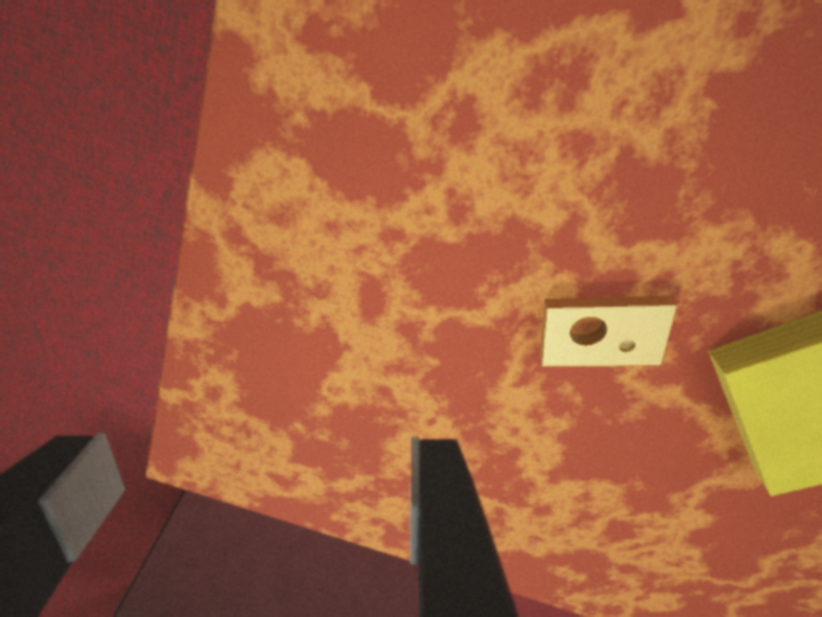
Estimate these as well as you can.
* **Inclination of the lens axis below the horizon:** 56 degrees
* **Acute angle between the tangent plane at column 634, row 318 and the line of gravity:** 90 degrees
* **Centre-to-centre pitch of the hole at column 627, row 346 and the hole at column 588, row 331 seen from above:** 26 millimetres
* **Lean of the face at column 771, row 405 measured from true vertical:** 90 degrees
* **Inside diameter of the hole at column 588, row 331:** 21 millimetres
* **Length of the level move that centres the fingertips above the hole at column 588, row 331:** 144 millimetres
